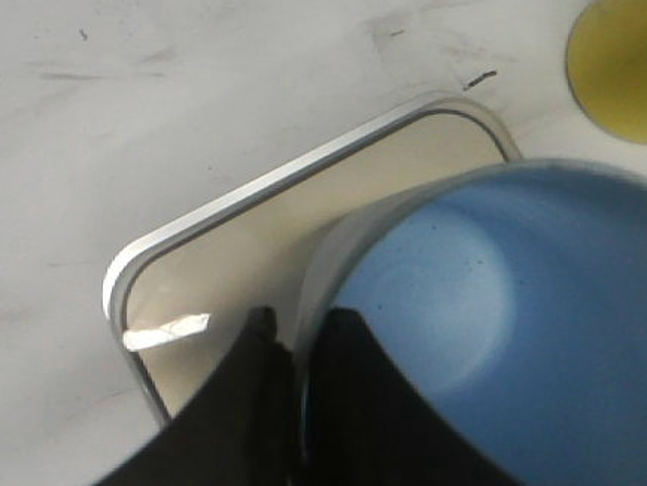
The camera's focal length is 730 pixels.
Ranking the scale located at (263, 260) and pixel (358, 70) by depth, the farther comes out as pixel (358, 70).
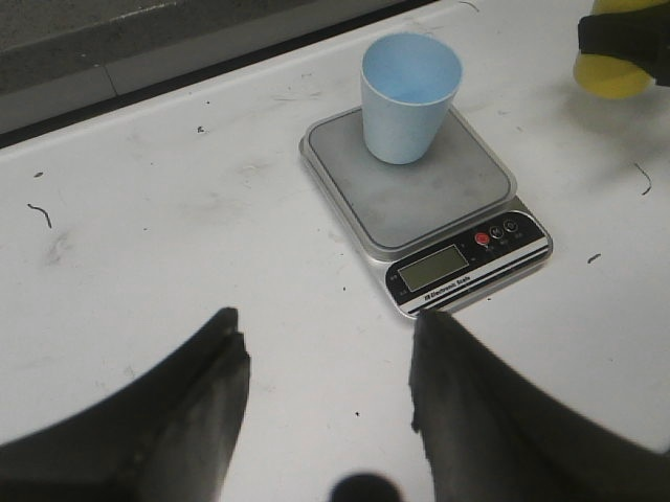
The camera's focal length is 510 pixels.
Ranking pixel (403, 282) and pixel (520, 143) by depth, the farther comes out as pixel (520, 143).
